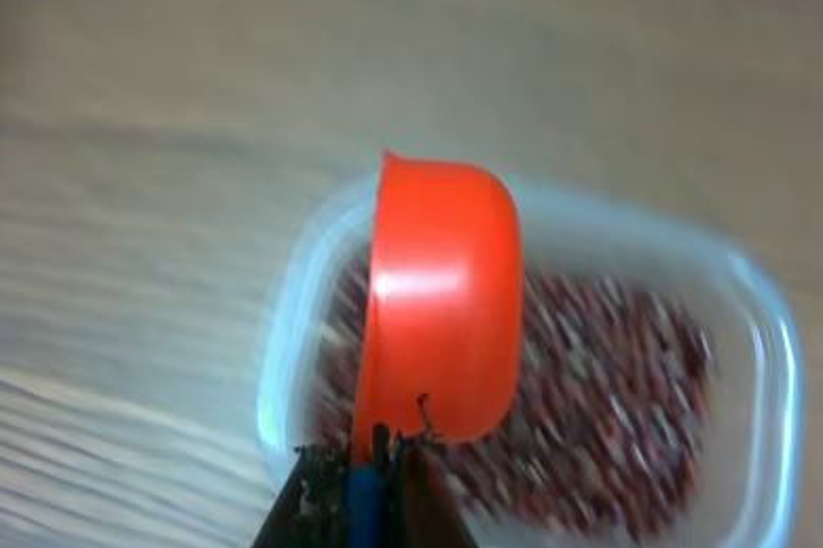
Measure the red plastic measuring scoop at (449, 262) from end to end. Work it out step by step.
Actual size ≈ 5.2 cm
Edges: (433, 425), (459, 164)
Apparent size = √((459 − 433)² + (425 − 164)²) = 262 px
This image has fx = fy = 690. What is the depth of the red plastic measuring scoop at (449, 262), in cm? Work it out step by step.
Depth = focal length × actual size ÷ apparent size = 690 × 5.2 ÷ 262 = 13.7 cm
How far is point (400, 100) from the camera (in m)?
0.31
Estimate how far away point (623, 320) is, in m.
0.25
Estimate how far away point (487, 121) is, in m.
0.30
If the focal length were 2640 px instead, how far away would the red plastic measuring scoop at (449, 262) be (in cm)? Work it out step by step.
Depth = focal length × actual size ÷ apparent size = 2640 × 5.2 ÷ 262 = 52.4 cm
